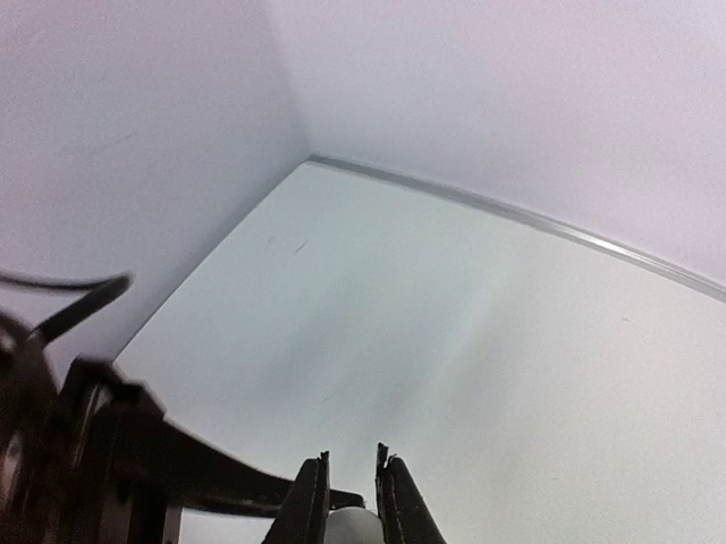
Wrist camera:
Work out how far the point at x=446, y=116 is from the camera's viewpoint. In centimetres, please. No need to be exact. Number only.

53

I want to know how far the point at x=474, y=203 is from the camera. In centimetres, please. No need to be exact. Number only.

61

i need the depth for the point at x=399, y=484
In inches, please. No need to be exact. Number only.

3

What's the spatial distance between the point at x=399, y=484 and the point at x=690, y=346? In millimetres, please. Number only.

526

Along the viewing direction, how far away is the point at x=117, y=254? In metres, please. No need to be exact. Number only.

0.54

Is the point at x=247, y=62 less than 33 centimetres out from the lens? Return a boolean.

false

